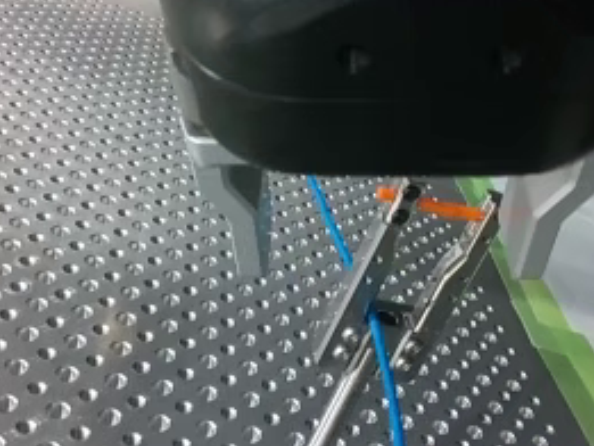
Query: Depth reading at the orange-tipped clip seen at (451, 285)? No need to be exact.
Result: I'd say 18 centimeters.
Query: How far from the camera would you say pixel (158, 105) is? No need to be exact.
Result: Depth: 55 centimeters.
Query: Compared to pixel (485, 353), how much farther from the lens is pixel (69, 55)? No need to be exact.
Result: My estimate is 16 centimeters.
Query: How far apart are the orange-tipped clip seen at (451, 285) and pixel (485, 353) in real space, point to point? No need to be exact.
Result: Around 25 centimeters, point to point.
